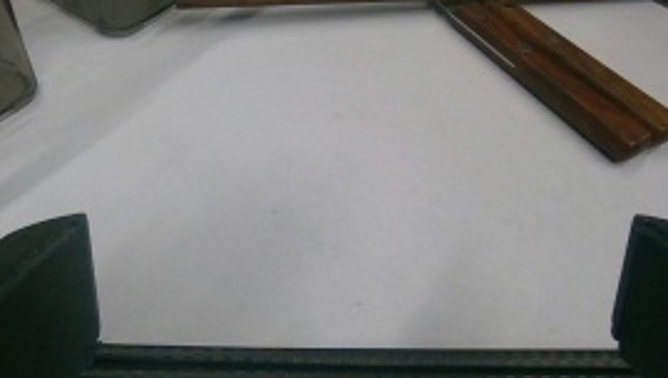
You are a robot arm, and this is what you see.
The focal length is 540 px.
Along the camera's viewing axis, pixel (373, 197) is 18 cm out.
Along the camera's viewing axis, pixel (599, 292) is 17 cm out.
Along the camera's viewing axis, pixel (222, 376) is 13 cm out.
Along the camera's viewing axis, pixel (127, 98) is 19 cm out.
Along the camera's viewing axis, pixel (36, 93) is 19 cm out.
Along the camera's viewing axis, pixel (602, 130) is 20 cm out.
